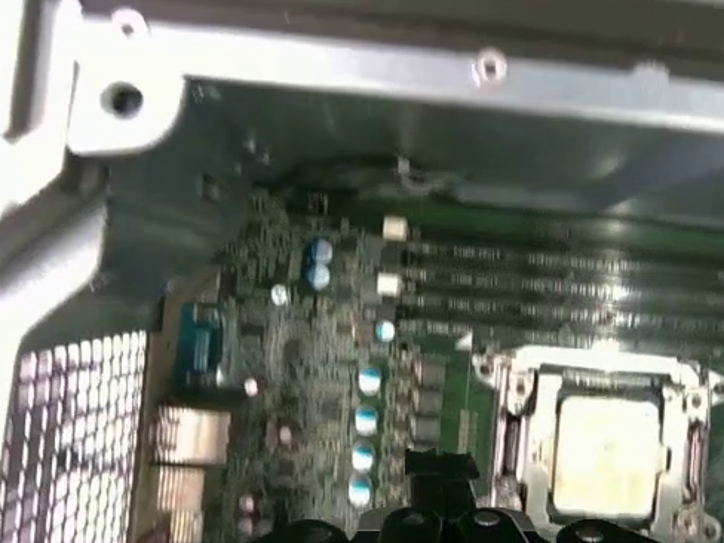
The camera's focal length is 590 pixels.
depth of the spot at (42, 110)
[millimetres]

83

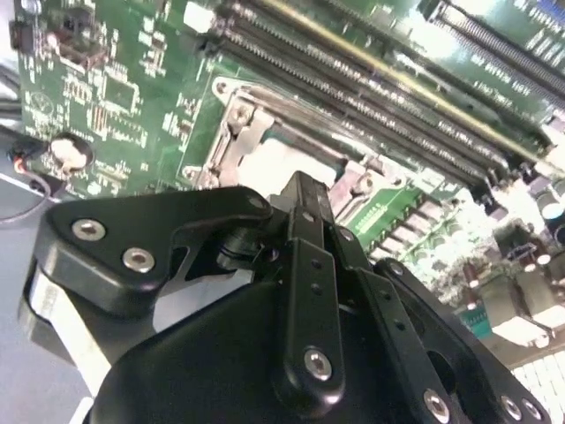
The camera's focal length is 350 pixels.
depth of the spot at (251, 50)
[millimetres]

145

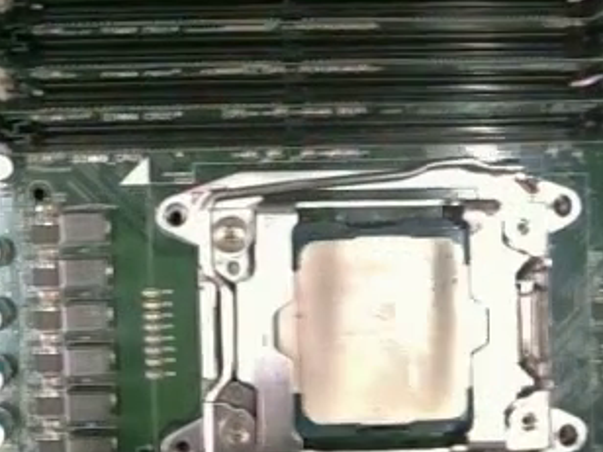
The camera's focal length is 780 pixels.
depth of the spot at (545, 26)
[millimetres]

198

